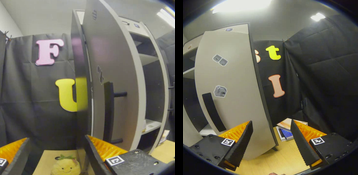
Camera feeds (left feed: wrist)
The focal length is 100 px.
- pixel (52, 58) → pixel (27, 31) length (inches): 83
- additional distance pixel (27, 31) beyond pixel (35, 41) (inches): 43
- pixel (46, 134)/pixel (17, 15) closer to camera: pixel (46, 134)
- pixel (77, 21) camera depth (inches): 16
